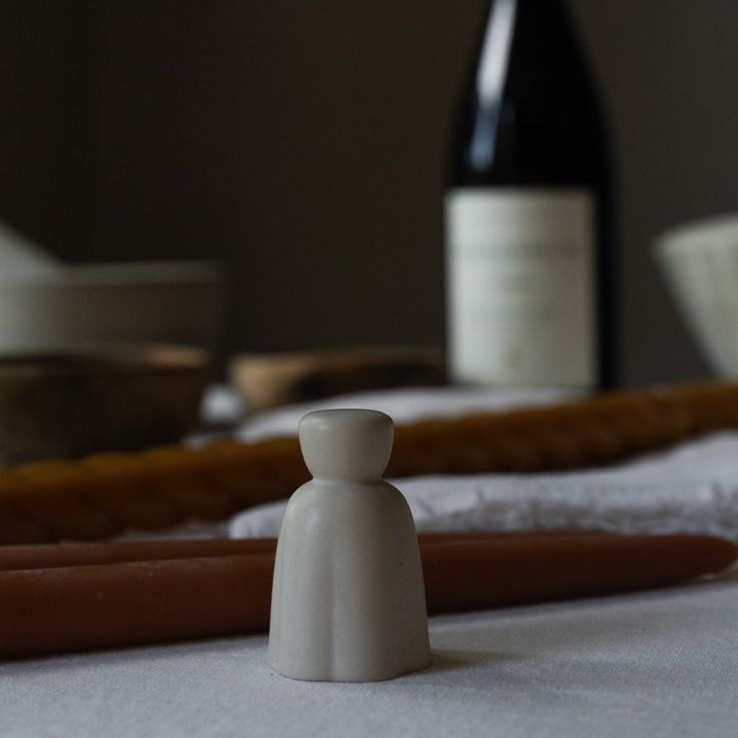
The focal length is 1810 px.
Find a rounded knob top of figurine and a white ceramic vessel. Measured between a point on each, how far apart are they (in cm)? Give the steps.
Rounded knob top of figurine: at (346, 443), depth ≈ 41.7 cm
White ceramic vessel: at (348, 561), depth ≈ 41.5 cm
Gap across the image ≈ 2.7 cm
Depth gap = 41.7 - 41.5 = 0.2 cm
Total distance = √(gap across the image² + depth gap²) = √(2.7² + 0.2²) = 2.7 cm
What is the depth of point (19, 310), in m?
1.024
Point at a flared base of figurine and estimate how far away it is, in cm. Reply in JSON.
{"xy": [349, 673], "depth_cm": 41.0}
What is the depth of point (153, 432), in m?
0.756
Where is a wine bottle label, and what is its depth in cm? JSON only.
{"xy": [520, 286], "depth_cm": 96.7}
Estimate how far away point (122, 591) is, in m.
0.432
